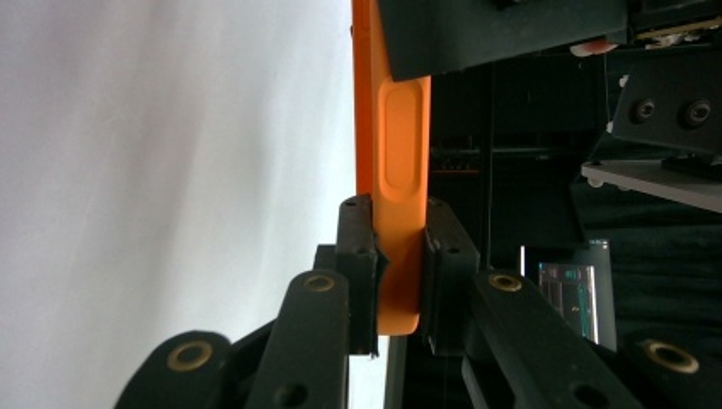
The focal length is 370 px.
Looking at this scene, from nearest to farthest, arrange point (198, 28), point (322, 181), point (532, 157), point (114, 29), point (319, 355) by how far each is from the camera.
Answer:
point (319, 355)
point (114, 29)
point (198, 28)
point (322, 181)
point (532, 157)

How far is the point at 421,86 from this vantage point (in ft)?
0.251

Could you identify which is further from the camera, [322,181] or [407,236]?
[322,181]

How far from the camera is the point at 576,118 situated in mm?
1477

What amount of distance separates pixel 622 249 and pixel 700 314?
532 mm

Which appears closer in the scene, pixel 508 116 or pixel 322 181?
pixel 322 181

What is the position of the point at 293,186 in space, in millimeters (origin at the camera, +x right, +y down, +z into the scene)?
(-41, -12, 234)

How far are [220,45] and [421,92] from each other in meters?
0.132

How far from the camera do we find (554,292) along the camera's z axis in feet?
5.104

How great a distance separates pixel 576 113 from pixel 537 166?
22.14 inches

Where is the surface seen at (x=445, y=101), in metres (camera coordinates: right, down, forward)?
(0.379, -0.457, 1.625)

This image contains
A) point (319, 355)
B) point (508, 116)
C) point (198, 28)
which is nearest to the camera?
point (319, 355)

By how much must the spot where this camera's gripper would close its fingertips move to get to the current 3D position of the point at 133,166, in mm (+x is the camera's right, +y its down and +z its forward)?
(-89, -22, 18)

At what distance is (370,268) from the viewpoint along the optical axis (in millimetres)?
77

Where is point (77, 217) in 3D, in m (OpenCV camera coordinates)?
(-0.087, 0.004, 0.113)

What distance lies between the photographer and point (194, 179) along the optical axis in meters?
0.158

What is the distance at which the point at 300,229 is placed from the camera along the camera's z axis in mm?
243

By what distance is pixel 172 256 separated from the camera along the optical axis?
0.482 ft

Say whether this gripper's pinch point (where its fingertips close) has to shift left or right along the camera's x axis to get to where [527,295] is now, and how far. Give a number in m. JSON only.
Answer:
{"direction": "right", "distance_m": 0.022}

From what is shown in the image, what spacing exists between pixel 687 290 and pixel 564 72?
154.4cm

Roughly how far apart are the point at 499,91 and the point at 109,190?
1624 millimetres

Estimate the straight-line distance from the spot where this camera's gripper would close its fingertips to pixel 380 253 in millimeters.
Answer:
30

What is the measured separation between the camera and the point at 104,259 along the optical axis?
12.1 centimetres

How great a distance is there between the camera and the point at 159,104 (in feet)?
0.460

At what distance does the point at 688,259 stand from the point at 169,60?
8.913 ft

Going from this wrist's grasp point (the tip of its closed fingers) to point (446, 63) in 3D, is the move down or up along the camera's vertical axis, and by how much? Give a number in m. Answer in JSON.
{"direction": "up", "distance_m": 0.031}
